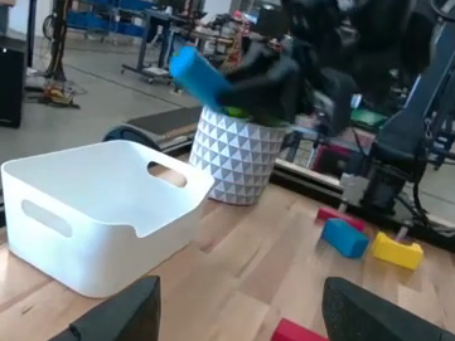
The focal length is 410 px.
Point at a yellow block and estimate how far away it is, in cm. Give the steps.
Location: (403, 254)
Opposite edges: (373, 242), (422, 259)
Span in the image = √((422 − 373)² + (259 − 242)²) = 52 px
True span ≈ 7.0 cm
Distance from the camera = focal length × true span / span in the image = 410 × 7.0 / 52 = 55.2 cm
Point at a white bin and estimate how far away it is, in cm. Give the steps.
Location: (73, 193)
Opposite edges: (7, 237), (202, 201)
Span in the image = √((202 − 7)² + (237 − 201)²) = 198 px
True span ≈ 21.3 cm
Distance from the camera = focal length × true span / span in the image = 410 × 21.3 / 198 = 44.1 cm
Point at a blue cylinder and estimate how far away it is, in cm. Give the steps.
Location: (193, 72)
Opposite edges: (176, 55), (217, 96)
Span in the image = √((217 − 176)² + (96 − 55)²) = 58 px
True span ≈ 5.2 cm
Distance from the camera = focal length × true span / span in the image = 410 × 5.2 / 58 = 36.8 cm
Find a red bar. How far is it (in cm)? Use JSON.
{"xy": [294, 337], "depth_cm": 36.0}
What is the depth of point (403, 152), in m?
0.67
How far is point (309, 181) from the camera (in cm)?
79.1
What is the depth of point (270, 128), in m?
0.58
